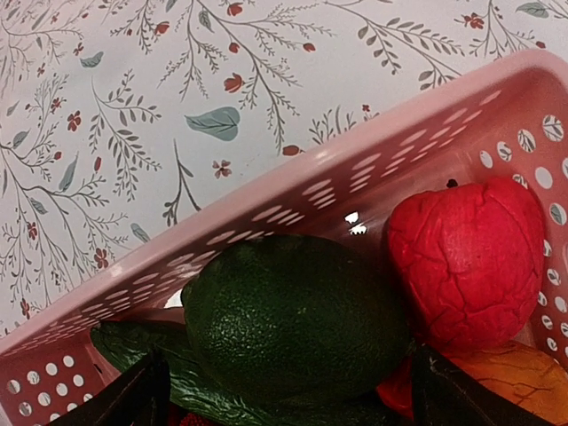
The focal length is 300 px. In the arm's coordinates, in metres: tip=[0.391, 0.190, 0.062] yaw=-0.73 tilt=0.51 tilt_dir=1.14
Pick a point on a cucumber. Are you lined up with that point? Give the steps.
Cucumber: pixel (122, 342)
Where the gripper would land: (289, 365)
Offset right in the picture ≈ -0.094 m
Offset up in the picture ≈ -0.014 m (measured in the arm's xy plane; from this camera angle, the point appears above the landing spot)
Picture right, in the arm's axes = (cos(yaw), sin(yaw)) = (cos(-0.73), sin(-0.73)) = (0.745, -0.667)
Picture up, in the arm's axes = (-sin(yaw), cos(yaw)) = (0.667, 0.745)
Move = offset right × picture right + offset up × picture up = -0.094 × (0.745, -0.667) + (-0.014) × (0.667, 0.745) = (-0.079, 0.052) m
Goal = tip + move = (0.391, 0.190) + (-0.079, 0.052) = (0.312, 0.242) m
Distance to move = √((-0.079)² + 0.052²) = 0.095 m
Lined up (within 0.02 m)? 0.095 ≥ 0.02, so no
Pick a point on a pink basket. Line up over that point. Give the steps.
Pink basket: pixel (492, 123)
Where the gripper would land: (289, 365)
Offset right in the picture ≈ 0.081 m
Offset up in the picture ≈ 0.085 m
Picture right, in the arm's axes = (cos(yaw), sin(yaw)) = (cos(-0.73), sin(-0.73)) = (0.745, -0.667)
Picture up, in the arm's axes = (-sin(yaw), cos(yaw)) = (0.667, 0.745)
Move = offset right × picture right + offset up × picture up = 0.081 × (0.745, -0.667) + 0.085 × (0.667, 0.745) = (0.117, 0.009) m
Goal = tip + move = (0.391, 0.190) + (0.117, 0.009) = (0.508, 0.199) m
Distance to move = √(0.117² + 0.009²) = 0.117 m
Lined up already (within 0.02 m)? 0.117 ≥ 0.02, so no
